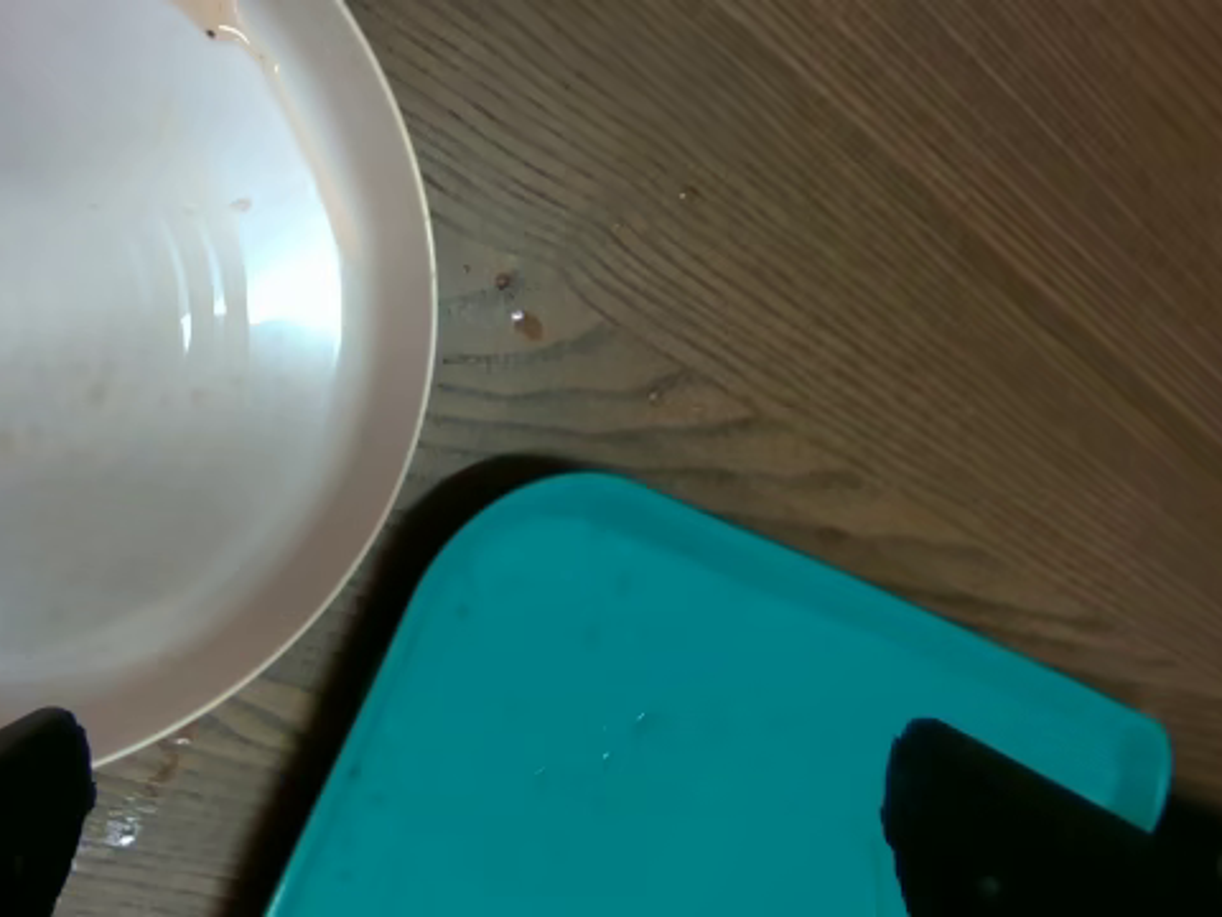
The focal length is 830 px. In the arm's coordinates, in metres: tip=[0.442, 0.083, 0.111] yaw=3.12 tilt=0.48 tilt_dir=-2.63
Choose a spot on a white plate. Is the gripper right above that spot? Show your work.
White plate: at (52, 245)
Spot straight below the gripper: (288, 508)
Error right in the picture ≈ -0.044 m
Error up in the picture ≈ 0.059 m
Picture right, in the arm's axes = (cos(yaw), sin(yaw)) = (cos(3.12), sin(3.12)) = (-1.000, 0.022)
Picture up, in the arm's axes = (-sin(yaw), cos(yaw)) = (-0.022, -1.000)
Move = error right × picture right + error up × picture up = -0.044 × (-1.000, 0.022) + 0.059 × (-0.022, -1.000) = (0.043, -0.060) m
Goal = tip + move = (0.442, 0.083) + (0.043, -0.060) = (0.485, 0.023) m
Length of the move = √(0.043² + (-0.060)²) = 0.074 m
Lined up (within 0.02 m)? 0.074 ≥ 0.02, so no
